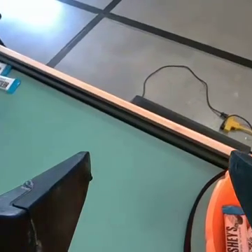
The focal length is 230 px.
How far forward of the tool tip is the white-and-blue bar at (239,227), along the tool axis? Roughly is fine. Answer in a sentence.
That'd be 0.15 meters.
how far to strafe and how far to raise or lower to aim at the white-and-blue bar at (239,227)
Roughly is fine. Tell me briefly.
0.12 meters to the right and 0.19 meters down, roughly.
